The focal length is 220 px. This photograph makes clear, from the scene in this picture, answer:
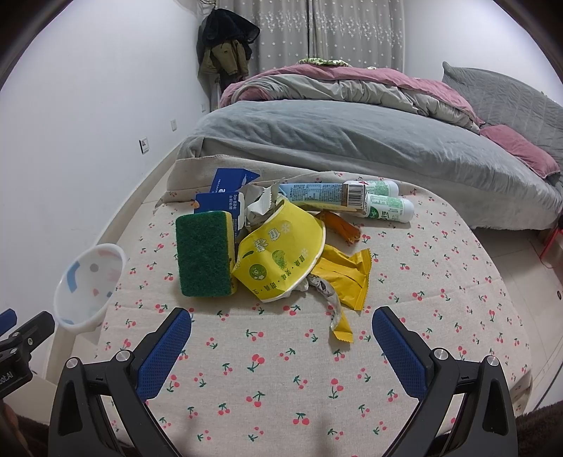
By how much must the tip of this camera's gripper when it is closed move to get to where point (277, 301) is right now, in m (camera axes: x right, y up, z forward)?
(-0.007, -0.021, 0.098)

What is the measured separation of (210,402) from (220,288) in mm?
114

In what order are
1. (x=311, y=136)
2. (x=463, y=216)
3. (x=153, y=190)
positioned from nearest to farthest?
(x=311, y=136) → (x=463, y=216) → (x=153, y=190)

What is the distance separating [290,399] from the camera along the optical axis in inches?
6.08

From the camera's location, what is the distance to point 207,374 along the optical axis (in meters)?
0.17

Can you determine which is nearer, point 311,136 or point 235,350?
point 235,350

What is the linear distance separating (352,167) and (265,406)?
381 mm

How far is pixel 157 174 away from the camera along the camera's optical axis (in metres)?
1.17

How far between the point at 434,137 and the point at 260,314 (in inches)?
23.81

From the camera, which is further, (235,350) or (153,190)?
(153,190)

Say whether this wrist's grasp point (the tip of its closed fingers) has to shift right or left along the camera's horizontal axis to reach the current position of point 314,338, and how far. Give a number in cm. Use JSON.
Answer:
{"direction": "right", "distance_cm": 3.0}

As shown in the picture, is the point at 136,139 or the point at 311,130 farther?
the point at 136,139

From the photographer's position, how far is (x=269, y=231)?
205 millimetres

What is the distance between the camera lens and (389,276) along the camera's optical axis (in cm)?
24.1

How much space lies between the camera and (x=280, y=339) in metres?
0.20

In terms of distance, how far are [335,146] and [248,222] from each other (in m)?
0.25

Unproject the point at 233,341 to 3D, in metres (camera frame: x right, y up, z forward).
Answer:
(-0.048, -0.092, 0.196)

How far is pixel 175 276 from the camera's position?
253 mm

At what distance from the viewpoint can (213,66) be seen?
1691 mm

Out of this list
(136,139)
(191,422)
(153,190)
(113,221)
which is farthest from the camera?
(153,190)

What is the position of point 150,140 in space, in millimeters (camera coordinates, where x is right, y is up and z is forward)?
(-832, 673, 1062)

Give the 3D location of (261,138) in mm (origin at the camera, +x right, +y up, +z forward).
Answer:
(-36, 188, 339)

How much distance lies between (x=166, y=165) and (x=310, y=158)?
4.398 ft

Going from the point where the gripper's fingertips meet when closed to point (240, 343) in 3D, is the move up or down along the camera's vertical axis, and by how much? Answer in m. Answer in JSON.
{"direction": "down", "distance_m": 0.058}

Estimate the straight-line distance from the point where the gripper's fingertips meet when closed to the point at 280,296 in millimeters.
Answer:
84

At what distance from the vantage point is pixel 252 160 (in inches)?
13.10
